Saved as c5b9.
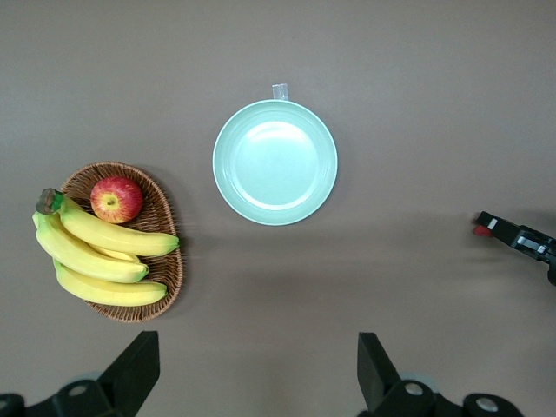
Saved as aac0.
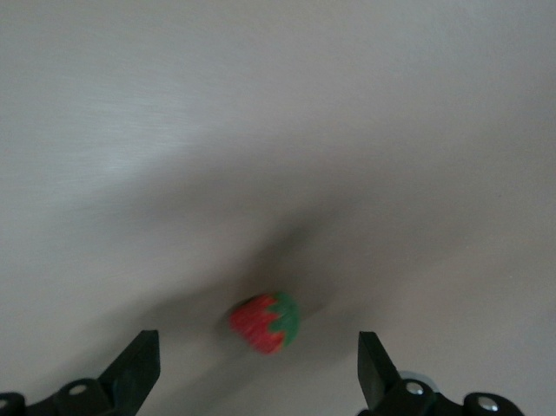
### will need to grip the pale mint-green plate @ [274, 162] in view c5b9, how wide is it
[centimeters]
19.9 cm

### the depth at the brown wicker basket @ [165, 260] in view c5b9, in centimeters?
58.2 cm

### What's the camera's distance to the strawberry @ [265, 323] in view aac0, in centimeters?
17.1 cm

